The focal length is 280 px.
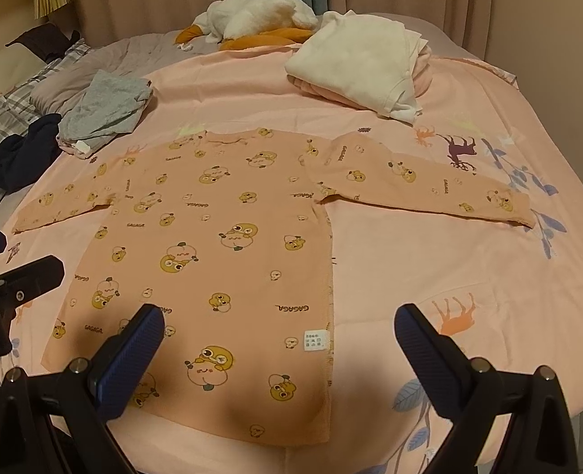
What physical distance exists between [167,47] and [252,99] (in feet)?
2.226

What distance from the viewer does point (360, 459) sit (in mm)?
196

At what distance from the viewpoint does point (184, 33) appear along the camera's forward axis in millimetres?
886

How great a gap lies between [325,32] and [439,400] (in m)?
0.689

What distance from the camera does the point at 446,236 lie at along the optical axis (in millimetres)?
349

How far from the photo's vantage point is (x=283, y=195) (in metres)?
0.402

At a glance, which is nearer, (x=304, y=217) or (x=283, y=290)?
(x=283, y=290)

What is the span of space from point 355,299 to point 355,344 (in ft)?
0.174

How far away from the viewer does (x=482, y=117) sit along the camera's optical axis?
510 millimetres

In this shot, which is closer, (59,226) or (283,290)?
(283,290)

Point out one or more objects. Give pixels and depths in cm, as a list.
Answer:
- bed (505, 294): 28.7 cm

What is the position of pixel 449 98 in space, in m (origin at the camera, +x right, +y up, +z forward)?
(0.396, 0.338, 0.538)

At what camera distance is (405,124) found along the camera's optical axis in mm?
512

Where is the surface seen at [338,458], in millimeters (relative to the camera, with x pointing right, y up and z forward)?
(47, -212, 199)

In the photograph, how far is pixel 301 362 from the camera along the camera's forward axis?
0.262 m

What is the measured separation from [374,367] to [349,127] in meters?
0.432

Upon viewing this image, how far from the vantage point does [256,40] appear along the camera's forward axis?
59.7cm
